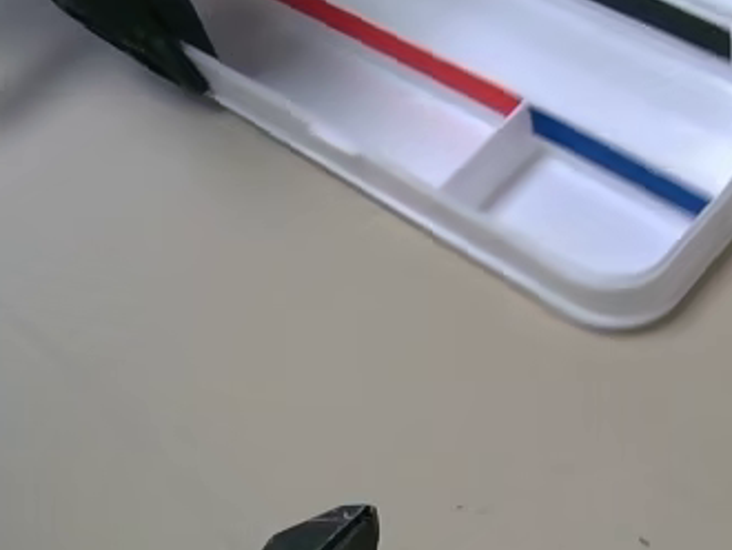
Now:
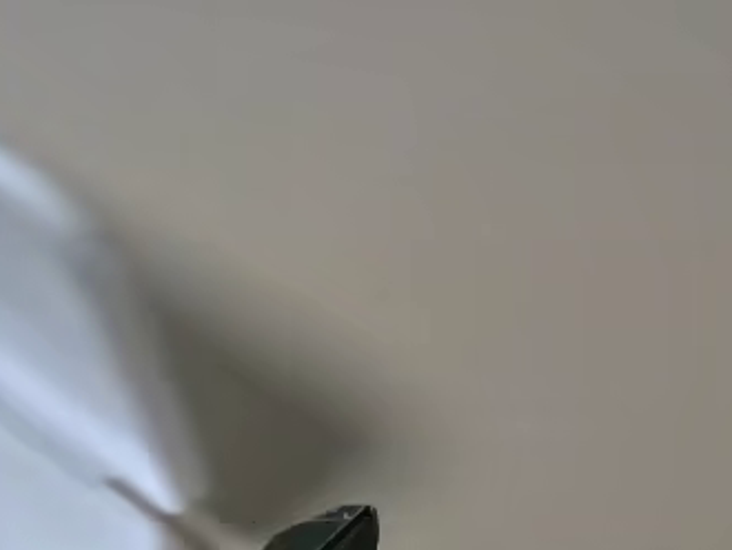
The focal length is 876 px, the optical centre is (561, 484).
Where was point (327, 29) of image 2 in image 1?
out of view
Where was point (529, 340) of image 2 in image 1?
out of view
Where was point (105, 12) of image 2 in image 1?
out of view
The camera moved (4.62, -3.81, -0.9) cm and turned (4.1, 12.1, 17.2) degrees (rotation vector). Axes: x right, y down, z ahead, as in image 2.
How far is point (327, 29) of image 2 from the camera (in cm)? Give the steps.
In image 1: out of view, so can't triangulate
Depth by eye ≈ 31.3 cm
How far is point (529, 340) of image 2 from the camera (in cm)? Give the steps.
In image 1: out of view, so can't triangulate
Depth by eye ≈ 24.8 cm
